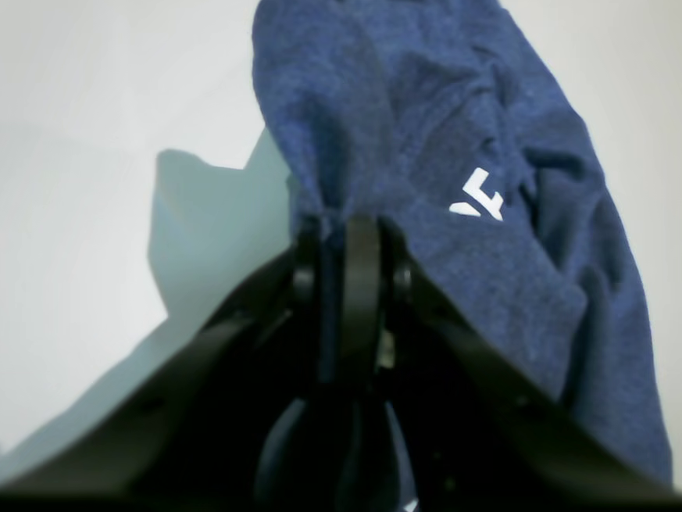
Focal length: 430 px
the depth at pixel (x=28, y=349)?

Approx. 0.157m.

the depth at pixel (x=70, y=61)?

Approx. 0.195m.

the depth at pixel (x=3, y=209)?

Approx. 0.167m.

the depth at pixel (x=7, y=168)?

Approx. 0.171m.

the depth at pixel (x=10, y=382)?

Approx. 0.152m.

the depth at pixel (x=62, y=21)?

Approx. 0.198m.

